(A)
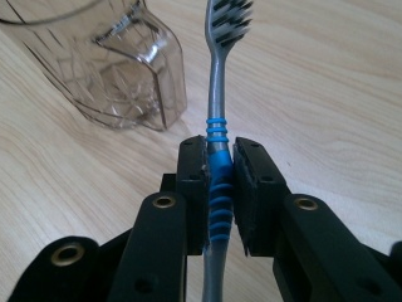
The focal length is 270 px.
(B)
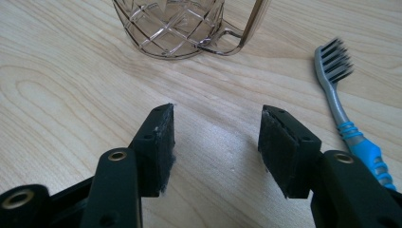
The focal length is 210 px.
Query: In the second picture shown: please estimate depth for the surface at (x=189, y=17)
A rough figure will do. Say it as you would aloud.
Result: one hundred sixteen millimetres
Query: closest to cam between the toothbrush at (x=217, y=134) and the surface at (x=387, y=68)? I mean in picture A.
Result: the toothbrush at (x=217, y=134)
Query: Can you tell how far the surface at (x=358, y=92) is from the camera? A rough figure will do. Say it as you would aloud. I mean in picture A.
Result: two hundred three millimetres
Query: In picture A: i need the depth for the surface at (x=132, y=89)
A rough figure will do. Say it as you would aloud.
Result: one hundred sixty-six millimetres
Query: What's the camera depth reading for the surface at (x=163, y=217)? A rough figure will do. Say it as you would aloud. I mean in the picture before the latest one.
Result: sixty-seven millimetres
